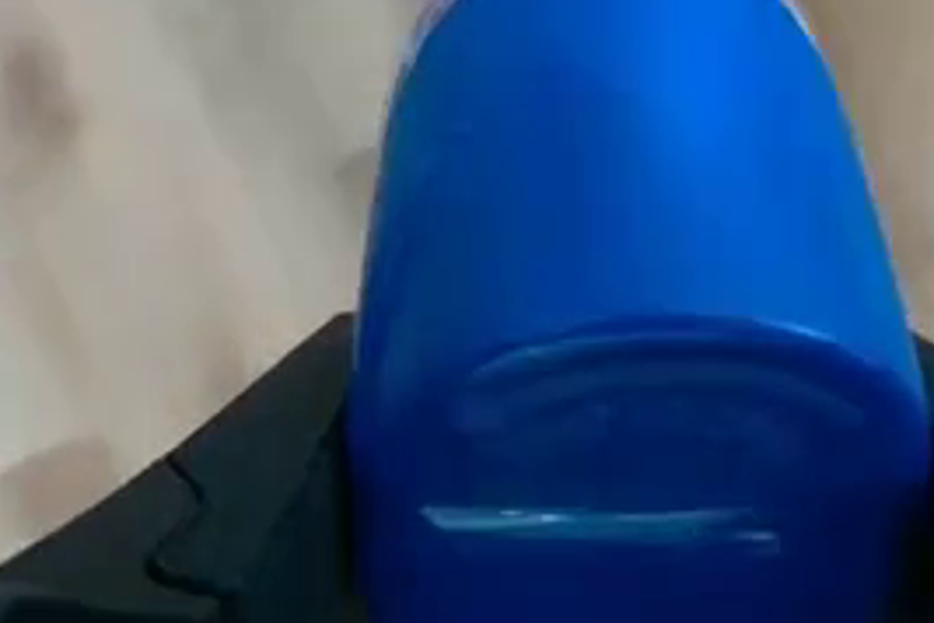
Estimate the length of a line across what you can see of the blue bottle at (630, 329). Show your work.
True size ≈ 3.8 cm
Edges: (360, 333), (905, 325)
Apparent size = √((905 - 360)² + (333 - 325)²) = 545 px
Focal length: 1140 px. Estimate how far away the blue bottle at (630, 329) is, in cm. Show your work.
Distance from the camera = focal length · true size / apparent size = 1140 · 3.8 / 545 = 7.9 cm
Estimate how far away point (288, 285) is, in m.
0.345
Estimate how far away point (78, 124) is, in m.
0.342
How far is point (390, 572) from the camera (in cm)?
7.8
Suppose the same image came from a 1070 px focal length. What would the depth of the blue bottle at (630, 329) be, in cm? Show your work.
Distance from the camera = focal length · true size / apparent size = 1070 · 3.8 / 545 = 7.5 cm
